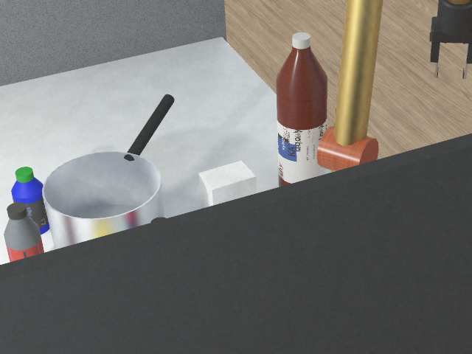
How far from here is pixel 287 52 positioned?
4.200 meters

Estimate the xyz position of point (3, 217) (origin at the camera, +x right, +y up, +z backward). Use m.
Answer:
(-0.422, -0.074, -1.726)

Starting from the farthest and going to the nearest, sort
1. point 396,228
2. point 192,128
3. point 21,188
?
point 192,128 → point 21,188 → point 396,228

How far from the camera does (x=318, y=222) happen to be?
890mm

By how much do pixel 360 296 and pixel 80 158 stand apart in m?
0.823

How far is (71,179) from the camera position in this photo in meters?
1.677

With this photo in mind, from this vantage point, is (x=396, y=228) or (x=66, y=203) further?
(x=66, y=203)

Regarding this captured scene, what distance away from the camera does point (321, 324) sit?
3.167ft

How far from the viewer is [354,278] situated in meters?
0.949

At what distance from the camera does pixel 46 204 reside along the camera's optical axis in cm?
156.3

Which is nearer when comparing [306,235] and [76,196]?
[306,235]

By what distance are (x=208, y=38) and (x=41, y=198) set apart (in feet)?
2.579

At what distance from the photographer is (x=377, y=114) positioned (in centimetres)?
372.9

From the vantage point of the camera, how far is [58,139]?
1941 mm

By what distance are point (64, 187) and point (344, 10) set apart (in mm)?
3087

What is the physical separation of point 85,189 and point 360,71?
55.5cm

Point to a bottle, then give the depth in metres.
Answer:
(300, 113), 1.616 metres

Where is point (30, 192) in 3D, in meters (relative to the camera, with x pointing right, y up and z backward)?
(-0.352, -0.026, -1.631)
